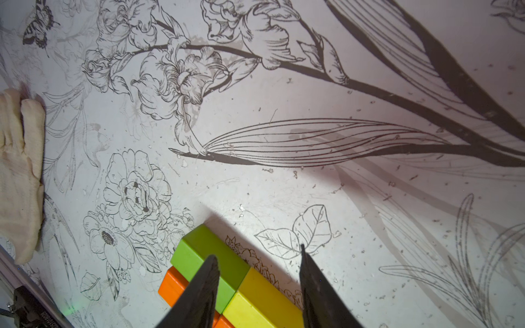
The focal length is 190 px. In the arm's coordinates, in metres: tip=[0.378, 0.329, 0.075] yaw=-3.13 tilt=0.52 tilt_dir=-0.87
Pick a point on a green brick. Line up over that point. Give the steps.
Green brick: pixel (199, 244)
Going straight down, the gripper lands at: (285, 220)
Offset right in the image ≈ -0.070 m
Offset up in the image ≈ -0.022 m
Image right, in the arm's axes = (cos(yaw), sin(yaw)) = (cos(-3.13), sin(-3.13)) = (-1.000, -0.012)
Image up, in the arm's axes = (-sin(yaw), cos(yaw)) = (0.012, -1.000)
Move = offset right × image right + offset up × image up = -0.070 × (-1.000, -0.012) + (-0.022) × (0.012, -1.000) = (0.070, 0.023) m
Target = tip + move = (0.378, 0.329) + (0.070, 0.023) = (0.448, 0.352) m
Length of the move = √(0.070² + 0.023²) = 0.074 m
Lined up to begin with (within 0.02 m)? 0.074 ≥ 0.02, so no
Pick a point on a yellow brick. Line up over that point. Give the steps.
Yellow brick: pixel (259, 308)
Going straight down, the gripper lands at: (285, 220)
Offset right in the image ≈ -0.013 m
Offset up in the image ≈ -0.057 m
Image right, in the arm's axes = (cos(yaw), sin(yaw)) = (cos(-3.13), sin(-3.13)) = (-1.000, -0.012)
Image up, in the arm's axes = (-sin(yaw), cos(yaw)) = (0.012, -1.000)
Move = offset right × image right + offset up × image up = -0.013 × (-1.000, -0.012) + (-0.057) × (0.012, -1.000) = (0.012, 0.057) m
Target = tip + move = (0.378, 0.329) + (0.012, 0.057) = (0.390, 0.386) m
Length of the move = √(0.012² + 0.057²) = 0.058 m
Lined up to begin with (within 0.02 m)? 0.058 ≥ 0.02, so no
